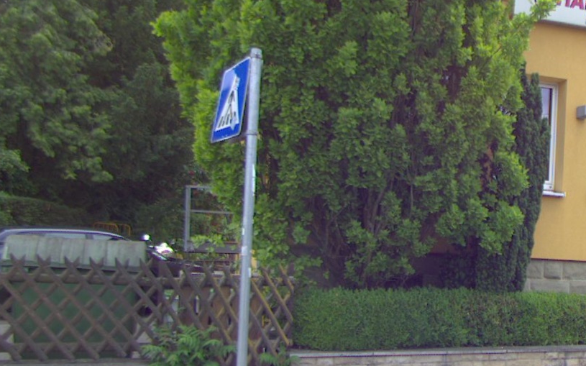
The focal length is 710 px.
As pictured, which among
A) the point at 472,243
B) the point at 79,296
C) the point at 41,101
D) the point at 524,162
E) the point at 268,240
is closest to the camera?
the point at 79,296

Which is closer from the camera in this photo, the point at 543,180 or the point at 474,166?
the point at 474,166

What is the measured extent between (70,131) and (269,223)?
1441 centimetres

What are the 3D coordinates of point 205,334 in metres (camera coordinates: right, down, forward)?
(-0.83, 1.42, 7.10)

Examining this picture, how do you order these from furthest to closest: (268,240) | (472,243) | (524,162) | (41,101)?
(41,101) → (472,243) → (524,162) → (268,240)

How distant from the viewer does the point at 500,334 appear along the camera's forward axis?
330 inches

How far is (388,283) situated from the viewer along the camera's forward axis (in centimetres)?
815

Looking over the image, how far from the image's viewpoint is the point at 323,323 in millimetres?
7607

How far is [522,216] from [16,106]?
15.0 meters

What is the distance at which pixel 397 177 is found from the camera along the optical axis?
8.21 meters

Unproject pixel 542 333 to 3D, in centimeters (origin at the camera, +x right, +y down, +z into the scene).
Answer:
(317, 182, 856)

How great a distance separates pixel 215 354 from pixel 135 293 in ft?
3.74

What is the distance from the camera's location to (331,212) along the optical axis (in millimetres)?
7937

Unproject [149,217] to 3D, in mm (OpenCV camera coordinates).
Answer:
(-4262, 1067, 23169)

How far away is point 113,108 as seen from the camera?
20.8 metres

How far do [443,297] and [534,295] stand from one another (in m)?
1.35

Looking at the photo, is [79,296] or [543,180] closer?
[79,296]

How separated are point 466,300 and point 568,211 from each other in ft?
8.82

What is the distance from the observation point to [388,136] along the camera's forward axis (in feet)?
23.9

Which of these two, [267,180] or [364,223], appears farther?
[267,180]

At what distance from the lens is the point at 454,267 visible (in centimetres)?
882

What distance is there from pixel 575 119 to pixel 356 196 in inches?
156

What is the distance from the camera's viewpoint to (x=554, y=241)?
9830 millimetres
